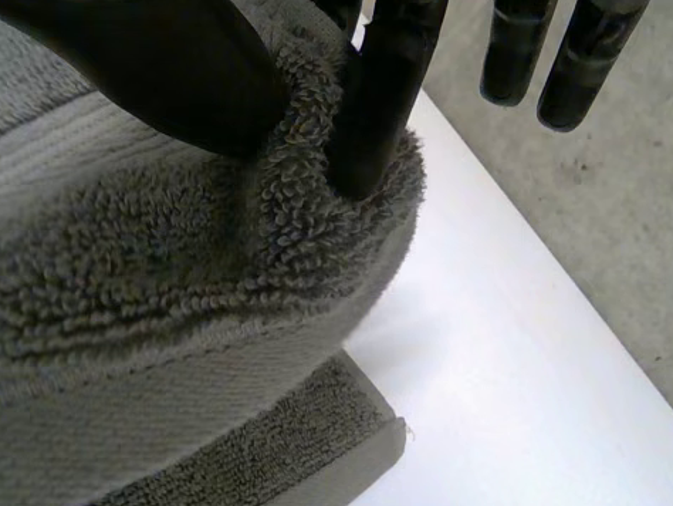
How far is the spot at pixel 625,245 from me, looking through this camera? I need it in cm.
I'd estimate 53.3 centimetres.
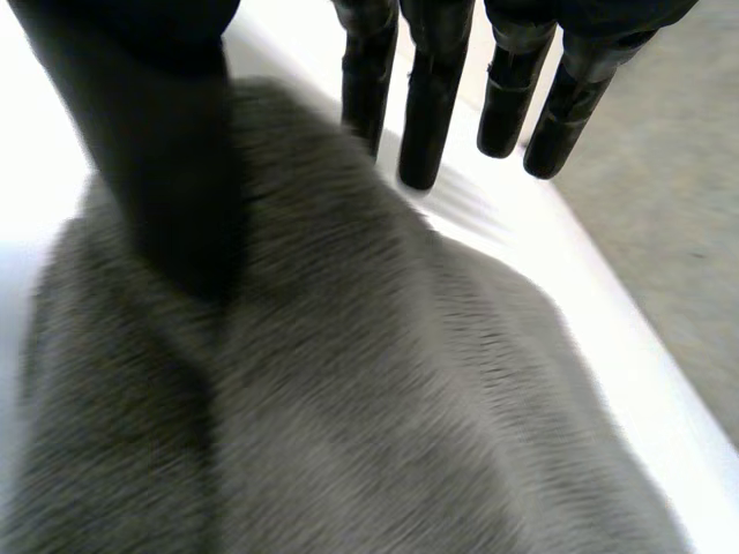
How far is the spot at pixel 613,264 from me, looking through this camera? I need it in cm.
I'd estimate 68.8 centimetres.
